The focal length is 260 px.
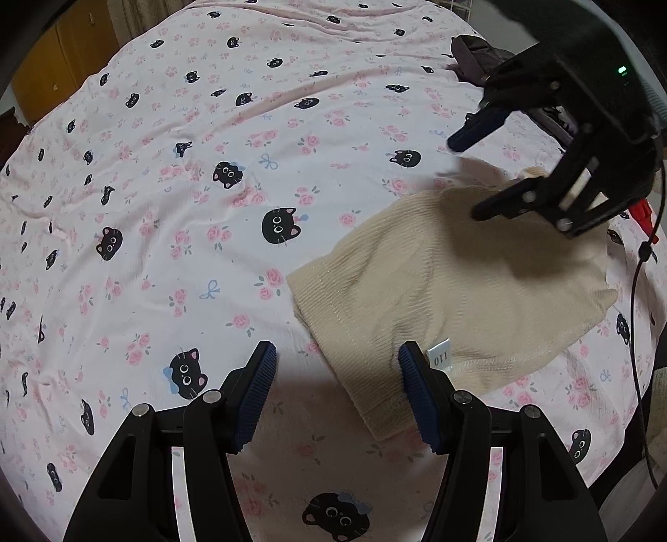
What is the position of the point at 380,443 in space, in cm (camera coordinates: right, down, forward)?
(2.3, 8.0, 10.8)

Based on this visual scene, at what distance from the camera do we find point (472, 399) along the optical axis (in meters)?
0.071

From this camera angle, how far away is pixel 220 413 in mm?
70

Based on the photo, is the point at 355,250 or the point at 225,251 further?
the point at 225,251

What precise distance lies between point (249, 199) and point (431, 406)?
0.632 feet

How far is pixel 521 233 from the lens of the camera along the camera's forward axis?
0.148 metres

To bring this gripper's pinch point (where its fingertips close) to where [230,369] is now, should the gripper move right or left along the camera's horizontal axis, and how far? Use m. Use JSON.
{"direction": "left", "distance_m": 0.058}

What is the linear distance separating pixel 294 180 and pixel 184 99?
1.212 feet

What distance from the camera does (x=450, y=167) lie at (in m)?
0.201

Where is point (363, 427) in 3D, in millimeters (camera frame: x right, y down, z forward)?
(14, 72, 112)

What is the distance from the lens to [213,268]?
168 millimetres

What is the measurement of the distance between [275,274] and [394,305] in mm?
76

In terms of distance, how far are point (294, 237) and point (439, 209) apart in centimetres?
9.8

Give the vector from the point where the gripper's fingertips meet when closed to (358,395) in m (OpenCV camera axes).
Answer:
(0.011, 0.017, -0.021)

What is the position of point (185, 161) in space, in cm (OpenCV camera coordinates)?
(-16.5, -13.3, 22.6)

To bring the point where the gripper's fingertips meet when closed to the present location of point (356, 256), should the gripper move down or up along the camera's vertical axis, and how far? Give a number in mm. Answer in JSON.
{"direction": "up", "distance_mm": 49}

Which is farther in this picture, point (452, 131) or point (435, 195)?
point (452, 131)

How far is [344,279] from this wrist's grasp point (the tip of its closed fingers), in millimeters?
37

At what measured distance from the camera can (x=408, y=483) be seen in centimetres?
9.6

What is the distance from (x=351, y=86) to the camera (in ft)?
0.905

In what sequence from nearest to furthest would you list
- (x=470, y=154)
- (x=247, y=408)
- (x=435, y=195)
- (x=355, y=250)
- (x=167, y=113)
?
(x=247, y=408) < (x=355, y=250) < (x=435, y=195) < (x=470, y=154) < (x=167, y=113)

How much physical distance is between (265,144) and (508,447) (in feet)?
0.916

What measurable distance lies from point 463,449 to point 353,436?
7.2cm

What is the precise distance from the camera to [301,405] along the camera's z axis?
0.392ft

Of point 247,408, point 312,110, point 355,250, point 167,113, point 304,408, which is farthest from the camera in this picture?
point 167,113

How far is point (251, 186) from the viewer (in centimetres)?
20.0

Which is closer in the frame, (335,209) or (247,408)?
(247,408)
